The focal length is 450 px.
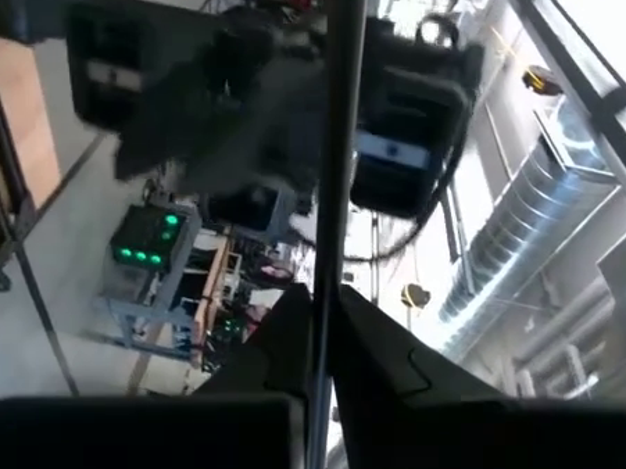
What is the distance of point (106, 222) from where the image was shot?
318.1 centimetres

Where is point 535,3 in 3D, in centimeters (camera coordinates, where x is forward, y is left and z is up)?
(285.9, -137.6, 143.8)

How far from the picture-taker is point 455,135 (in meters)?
0.195

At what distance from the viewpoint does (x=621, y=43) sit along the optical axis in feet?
7.854

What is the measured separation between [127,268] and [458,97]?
3.962 m

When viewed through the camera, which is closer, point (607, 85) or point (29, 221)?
point (29, 221)

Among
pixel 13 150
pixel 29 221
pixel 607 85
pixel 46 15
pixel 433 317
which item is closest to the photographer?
pixel 46 15

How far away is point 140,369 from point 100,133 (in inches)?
123.57

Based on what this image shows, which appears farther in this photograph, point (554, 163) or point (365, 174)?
point (554, 163)

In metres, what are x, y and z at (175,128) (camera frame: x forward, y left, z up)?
(0.169, 0.053, 0.041)

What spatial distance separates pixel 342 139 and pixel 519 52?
3718mm

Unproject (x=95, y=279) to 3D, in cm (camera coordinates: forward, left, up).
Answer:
(321.4, 160.9, -33.3)

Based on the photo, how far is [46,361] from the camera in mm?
2734

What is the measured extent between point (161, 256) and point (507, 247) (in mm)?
2424

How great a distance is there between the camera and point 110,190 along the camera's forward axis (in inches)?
123.53

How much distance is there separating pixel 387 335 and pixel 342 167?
3.3 centimetres

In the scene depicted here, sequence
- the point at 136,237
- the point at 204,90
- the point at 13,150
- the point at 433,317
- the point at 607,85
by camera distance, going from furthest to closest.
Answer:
the point at 433,317 > the point at 136,237 > the point at 607,85 > the point at 13,150 > the point at 204,90

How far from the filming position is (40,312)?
253.3 cm

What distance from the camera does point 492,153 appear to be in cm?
349.6

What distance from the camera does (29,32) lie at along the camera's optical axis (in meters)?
0.422

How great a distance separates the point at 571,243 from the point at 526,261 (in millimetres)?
291

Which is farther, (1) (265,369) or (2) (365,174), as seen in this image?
(2) (365,174)

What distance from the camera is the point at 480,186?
3.617 metres
